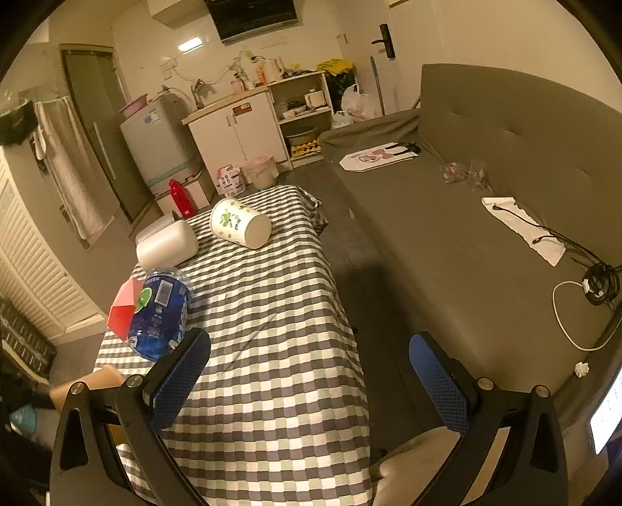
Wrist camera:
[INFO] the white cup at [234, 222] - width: 6 cm.
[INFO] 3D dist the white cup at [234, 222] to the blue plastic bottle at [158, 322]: 18 cm.
